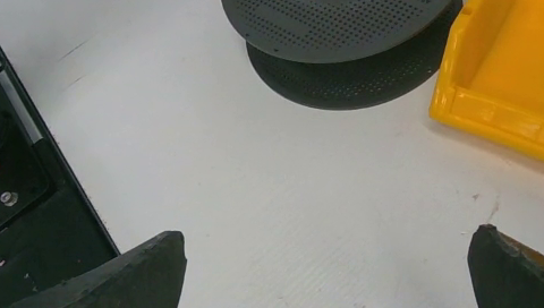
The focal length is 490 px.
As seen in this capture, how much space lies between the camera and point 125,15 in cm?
54.0

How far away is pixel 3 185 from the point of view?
46.5cm

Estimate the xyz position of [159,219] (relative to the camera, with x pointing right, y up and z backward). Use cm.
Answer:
(-9.0, -5.3, -40.8)

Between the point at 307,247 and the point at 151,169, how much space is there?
159mm

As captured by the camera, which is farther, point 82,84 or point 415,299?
point 82,84

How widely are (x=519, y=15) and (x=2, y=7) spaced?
558 mm

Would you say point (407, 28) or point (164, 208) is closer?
point (407, 28)

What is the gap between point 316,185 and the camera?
38.0cm

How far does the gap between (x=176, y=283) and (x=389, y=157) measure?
261mm

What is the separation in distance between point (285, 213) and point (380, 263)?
0.08 metres

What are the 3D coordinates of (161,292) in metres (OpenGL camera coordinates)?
(-0.028, -0.036, -0.129)

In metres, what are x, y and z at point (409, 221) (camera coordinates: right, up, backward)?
(0.100, -0.049, -0.344)

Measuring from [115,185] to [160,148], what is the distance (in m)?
0.05

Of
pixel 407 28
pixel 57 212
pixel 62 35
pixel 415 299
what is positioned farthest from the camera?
pixel 62 35

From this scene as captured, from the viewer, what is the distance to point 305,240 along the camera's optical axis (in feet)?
1.19

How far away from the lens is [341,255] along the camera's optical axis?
0.35 m

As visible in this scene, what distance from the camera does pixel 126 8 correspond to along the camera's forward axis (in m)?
0.55

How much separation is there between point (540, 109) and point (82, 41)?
448 mm

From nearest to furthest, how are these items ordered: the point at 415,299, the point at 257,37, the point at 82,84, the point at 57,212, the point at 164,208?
the point at 415,299
the point at 257,37
the point at 164,208
the point at 57,212
the point at 82,84

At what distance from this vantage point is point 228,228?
0.39 m

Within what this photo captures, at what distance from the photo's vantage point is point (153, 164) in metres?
0.44

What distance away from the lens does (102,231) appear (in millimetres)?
423

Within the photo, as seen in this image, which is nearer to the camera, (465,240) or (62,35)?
(465,240)
